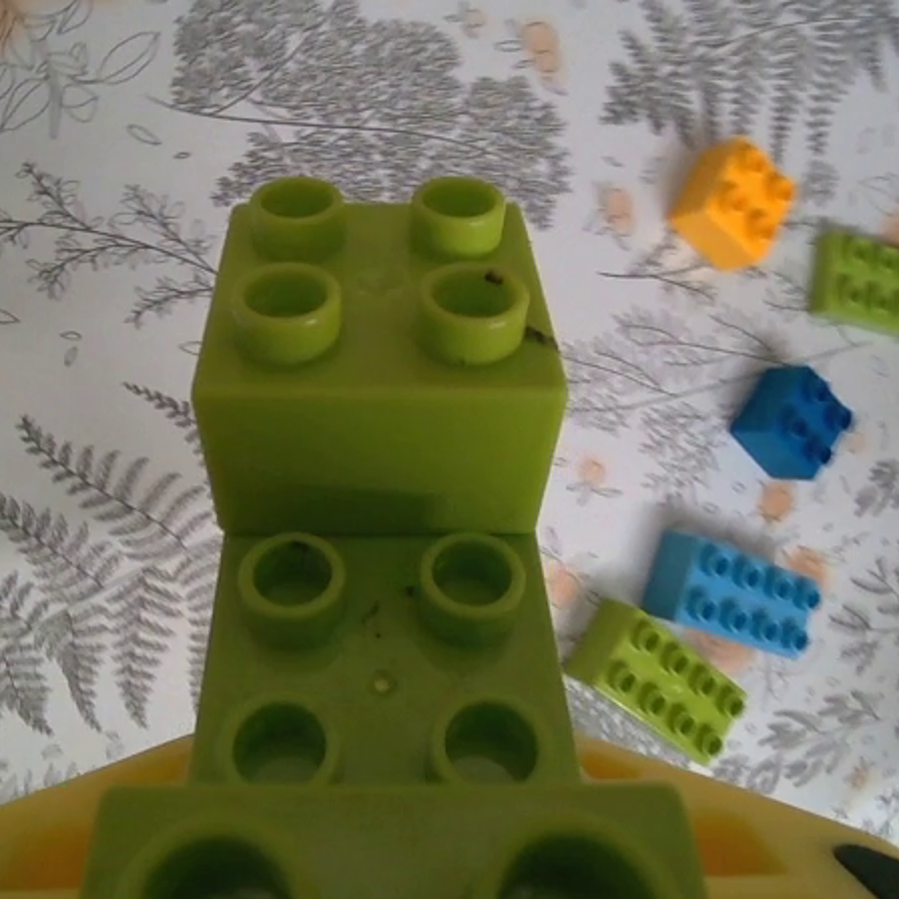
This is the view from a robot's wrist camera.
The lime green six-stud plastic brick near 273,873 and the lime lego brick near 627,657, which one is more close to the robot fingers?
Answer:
the lime green six-stud plastic brick
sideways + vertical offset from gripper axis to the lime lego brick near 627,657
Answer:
8.7 cm to the right, 9.7 cm down
